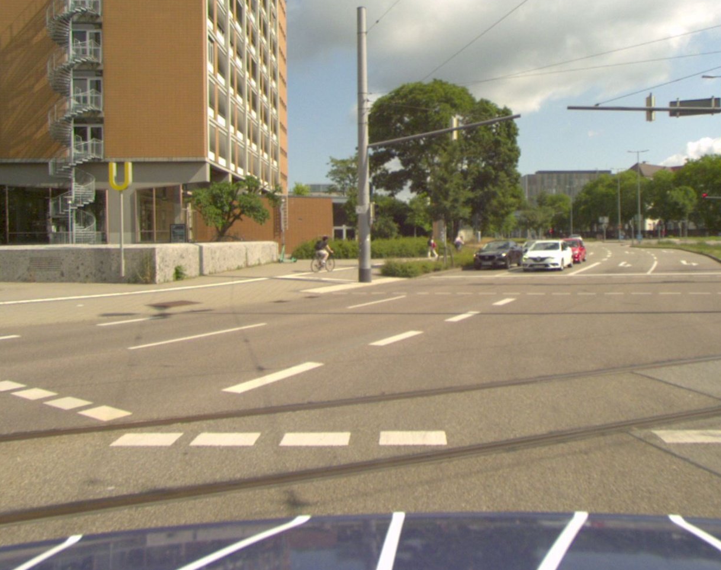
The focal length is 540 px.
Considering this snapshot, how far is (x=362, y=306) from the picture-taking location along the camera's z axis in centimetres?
1490

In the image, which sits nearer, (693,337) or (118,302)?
(693,337)

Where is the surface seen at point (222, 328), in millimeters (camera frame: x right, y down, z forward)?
(-2791, 866, 11515)

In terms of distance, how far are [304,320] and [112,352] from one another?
13.8 feet

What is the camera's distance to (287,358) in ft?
26.4

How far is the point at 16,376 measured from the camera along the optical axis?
7602 mm

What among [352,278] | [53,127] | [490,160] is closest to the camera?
[352,278]

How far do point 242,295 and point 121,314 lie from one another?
4562mm

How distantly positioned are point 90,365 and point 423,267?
59.6ft

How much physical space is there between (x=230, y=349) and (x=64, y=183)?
4019 centimetres

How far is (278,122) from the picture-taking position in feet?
247

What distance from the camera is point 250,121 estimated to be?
189 feet

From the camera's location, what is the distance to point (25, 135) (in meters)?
41.9

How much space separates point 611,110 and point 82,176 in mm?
38930

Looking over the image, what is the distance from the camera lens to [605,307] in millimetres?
12018

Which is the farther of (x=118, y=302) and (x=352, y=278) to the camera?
(x=352, y=278)

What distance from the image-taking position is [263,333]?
10.6m

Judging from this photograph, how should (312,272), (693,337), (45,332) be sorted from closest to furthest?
(693,337), (45,332), (312,272)

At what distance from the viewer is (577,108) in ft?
57.6

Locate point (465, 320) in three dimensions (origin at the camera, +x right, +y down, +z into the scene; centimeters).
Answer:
(218, 71, 1090)

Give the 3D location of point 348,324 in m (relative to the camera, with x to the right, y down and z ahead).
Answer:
(-0.19, 0.80, 11.45)

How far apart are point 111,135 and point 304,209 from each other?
15.7m

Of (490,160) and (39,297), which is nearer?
(39,297)
